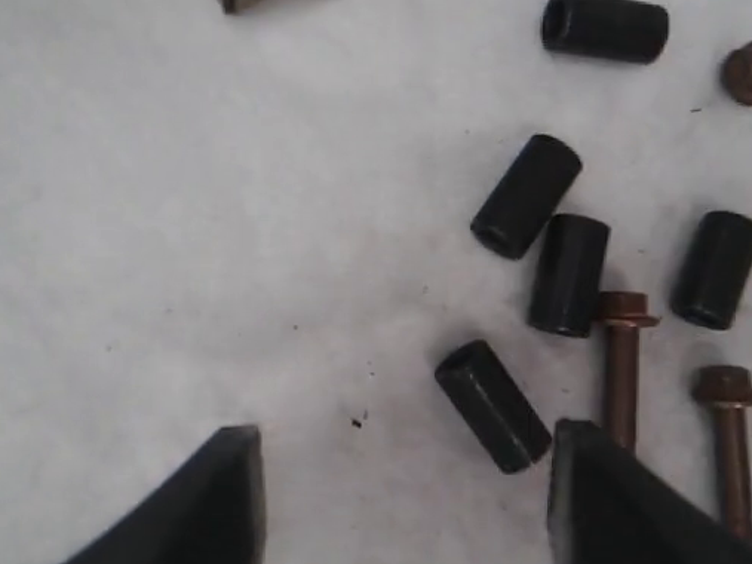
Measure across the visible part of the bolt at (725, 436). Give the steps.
Physical size ≈ 4.6 cm
Edges: (720, 513), (730, 367)
Size in the image = √((730 − 720)² + (513 − 367)²) = 146 px
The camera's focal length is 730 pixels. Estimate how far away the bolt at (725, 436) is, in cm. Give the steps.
Depth = focal length × physical size ÷ size in the image = 730 × 4.6 ÷ 146 = 23.0 cm
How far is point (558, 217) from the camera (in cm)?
20.3
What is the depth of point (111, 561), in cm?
7.8
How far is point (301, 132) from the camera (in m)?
0.197
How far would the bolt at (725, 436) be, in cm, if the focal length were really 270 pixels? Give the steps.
Depth = focal length × physical size ÷ size in the image = 270 × 4.6 ÷ 146 = 8.5 cm
